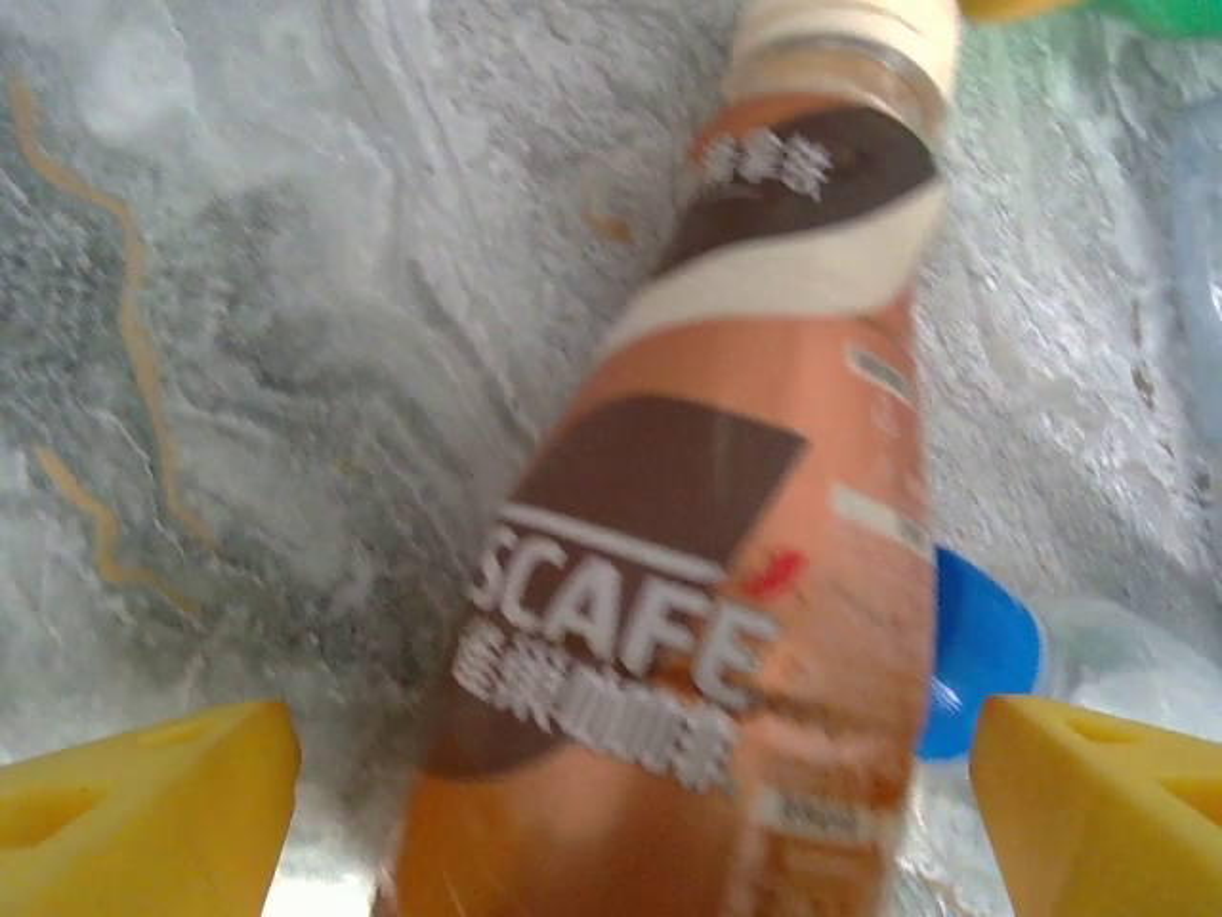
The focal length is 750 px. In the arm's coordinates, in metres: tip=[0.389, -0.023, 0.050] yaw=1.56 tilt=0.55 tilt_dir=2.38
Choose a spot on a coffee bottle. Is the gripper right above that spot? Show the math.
Coffee bottle: at (707, 574)
Spot straight below the gripper: (630, 741)
Error right in the image ≈ 0.000 m
Error up in the image ≈ 0.025 m
Image right, in the arm's axes = (cos(yaw), sin(yaw)) = (cos(1.56), sin(1.56)) = (0.011, 1.000)
Image up, in the arm's axes = (-sin(yaw), cos(yaw)) = (-1.000, 0.011)
Move = error right × image right + error up × image up = 0.000 × (0.011, 1.000) + 0.025 × (-1.000, 0.011) = (-0.025, 0.000) m
Goal = tip + move = (0.389, -0.023) + (-0.025, 0.000) = (0.364, -0.023) m
Length of the move = √((-0.025)² + 0.000²) = 0.025 m
Lined up (within 0.02 m)? 0.025 ≥ 0.02, so no
